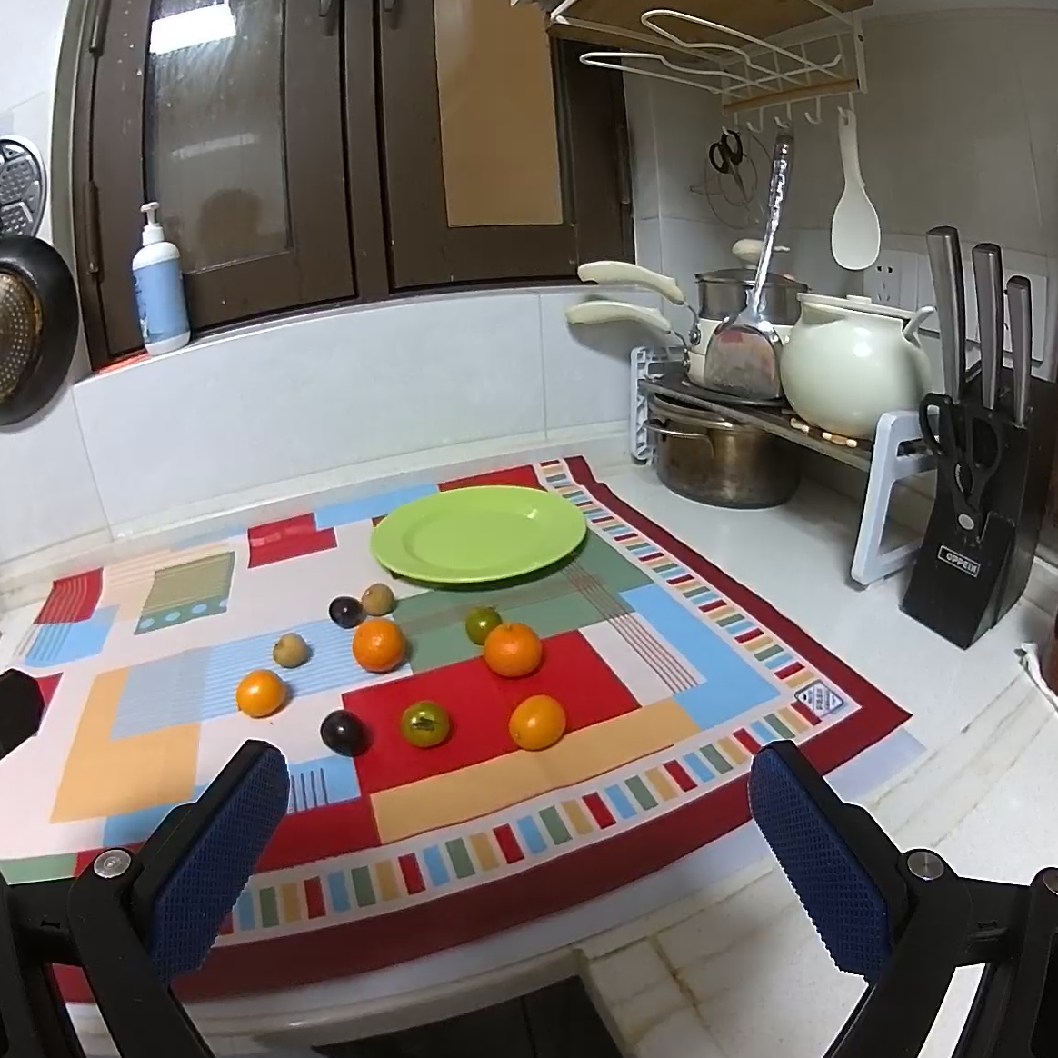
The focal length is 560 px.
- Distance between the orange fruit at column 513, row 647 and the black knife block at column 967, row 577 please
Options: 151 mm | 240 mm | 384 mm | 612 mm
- 384 mm
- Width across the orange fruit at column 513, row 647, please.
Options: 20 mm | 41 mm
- 41 mm
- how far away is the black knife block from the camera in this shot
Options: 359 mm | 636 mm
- 359 mm
